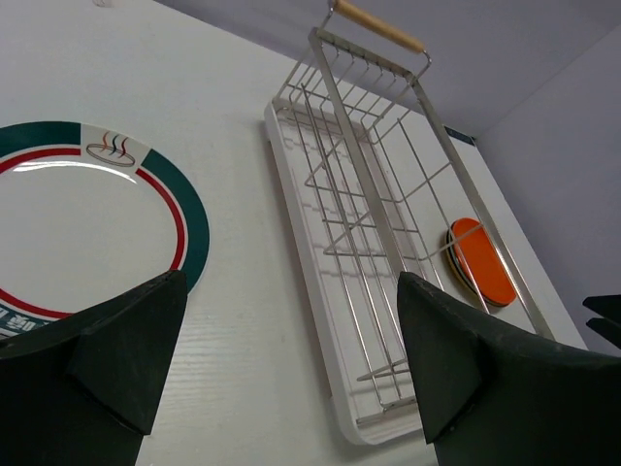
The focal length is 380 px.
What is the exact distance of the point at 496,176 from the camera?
3.090 ft

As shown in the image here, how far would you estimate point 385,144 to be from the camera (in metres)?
0.690

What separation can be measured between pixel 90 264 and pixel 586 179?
0.905 m

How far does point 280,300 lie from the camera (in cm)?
39.6

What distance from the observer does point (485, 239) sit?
2.149 ft

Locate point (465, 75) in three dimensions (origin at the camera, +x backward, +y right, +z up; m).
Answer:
(-0.803, 0.345, 0.343)

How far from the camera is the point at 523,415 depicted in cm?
6.3

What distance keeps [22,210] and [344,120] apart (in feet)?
0.929

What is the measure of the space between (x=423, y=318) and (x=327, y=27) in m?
0.658

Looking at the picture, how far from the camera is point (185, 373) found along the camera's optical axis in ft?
1.015

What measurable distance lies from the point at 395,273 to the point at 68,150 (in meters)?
0.299

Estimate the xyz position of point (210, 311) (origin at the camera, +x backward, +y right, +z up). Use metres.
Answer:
(-0.348, -0.085, -0.068)

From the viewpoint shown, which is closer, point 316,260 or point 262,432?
point 262,432

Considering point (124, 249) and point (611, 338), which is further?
point (611, 338)

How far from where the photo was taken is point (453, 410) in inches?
3.59

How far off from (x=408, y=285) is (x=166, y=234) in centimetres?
27.0

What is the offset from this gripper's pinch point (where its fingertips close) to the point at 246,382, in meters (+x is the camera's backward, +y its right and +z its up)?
(-0.183, -0.044, -0.110)

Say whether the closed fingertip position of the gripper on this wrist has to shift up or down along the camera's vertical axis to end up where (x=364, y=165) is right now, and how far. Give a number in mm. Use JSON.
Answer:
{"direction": "up", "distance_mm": 80}

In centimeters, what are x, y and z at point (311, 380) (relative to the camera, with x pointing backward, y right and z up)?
(-36.7, 0.8, -13.8)

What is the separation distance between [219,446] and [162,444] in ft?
0.144

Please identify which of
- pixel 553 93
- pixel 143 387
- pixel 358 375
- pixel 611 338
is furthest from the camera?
pixel 553 93

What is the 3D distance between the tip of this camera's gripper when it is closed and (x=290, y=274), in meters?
0.272

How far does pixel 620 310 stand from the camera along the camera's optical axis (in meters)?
0.441

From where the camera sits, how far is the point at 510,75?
82.8 centimetres

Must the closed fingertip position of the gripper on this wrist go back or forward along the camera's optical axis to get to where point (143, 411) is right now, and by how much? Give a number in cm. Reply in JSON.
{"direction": "back", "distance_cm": 3.8}

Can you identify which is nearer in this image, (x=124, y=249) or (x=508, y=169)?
(x=124, y=249)

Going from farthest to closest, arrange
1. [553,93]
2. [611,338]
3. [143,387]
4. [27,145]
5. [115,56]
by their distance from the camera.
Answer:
[553,93] > [611,338] > [115,56] > [27,145] > [143,387]
